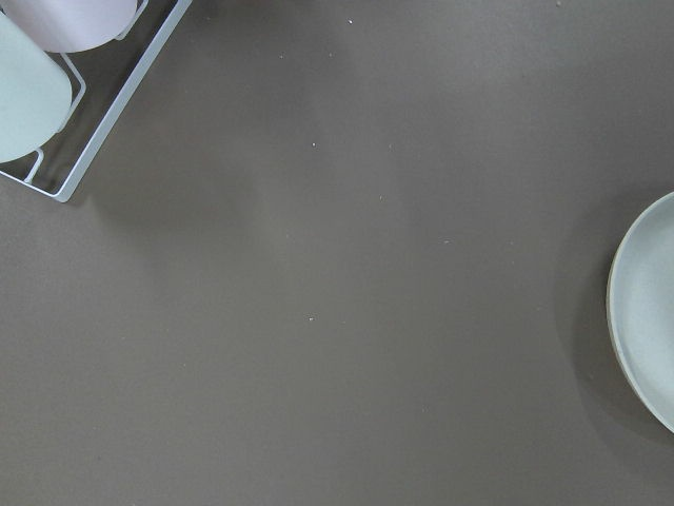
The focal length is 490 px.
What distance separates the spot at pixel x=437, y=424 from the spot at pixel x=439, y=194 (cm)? 16.2 cm
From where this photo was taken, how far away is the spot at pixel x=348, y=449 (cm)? 32.4 cm
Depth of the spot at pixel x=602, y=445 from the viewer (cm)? 34.0 cm
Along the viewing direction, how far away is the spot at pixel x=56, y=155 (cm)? 33.4 cm
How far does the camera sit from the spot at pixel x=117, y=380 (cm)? 31.7 cm
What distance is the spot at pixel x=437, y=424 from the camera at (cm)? 33.2 cm
